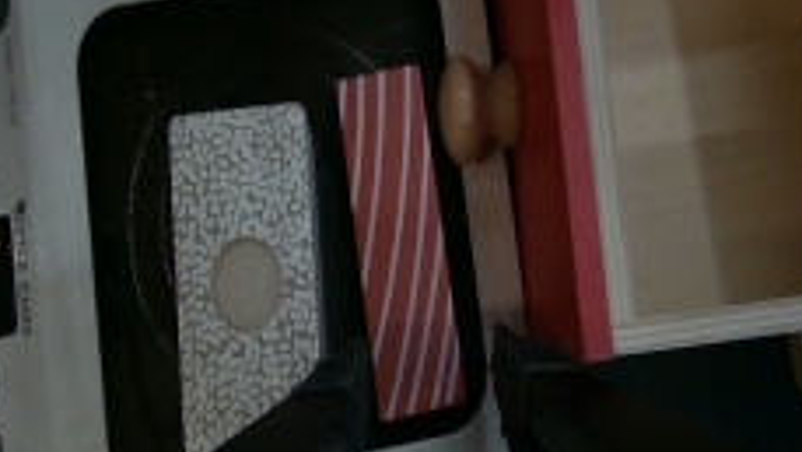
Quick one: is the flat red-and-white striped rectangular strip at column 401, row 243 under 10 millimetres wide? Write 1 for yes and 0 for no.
0

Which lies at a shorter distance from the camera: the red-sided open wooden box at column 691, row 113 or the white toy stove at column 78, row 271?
the white toy stove

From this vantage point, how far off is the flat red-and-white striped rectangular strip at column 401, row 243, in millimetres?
The camera is 163 millimetres from the flat red-and-white striped rectangular strip at column 401, row 243.

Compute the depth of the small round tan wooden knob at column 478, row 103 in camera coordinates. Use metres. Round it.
The depth is 0.16 metres.

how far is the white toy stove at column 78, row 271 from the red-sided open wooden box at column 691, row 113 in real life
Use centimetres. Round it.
The distance is about 21 centimetres.

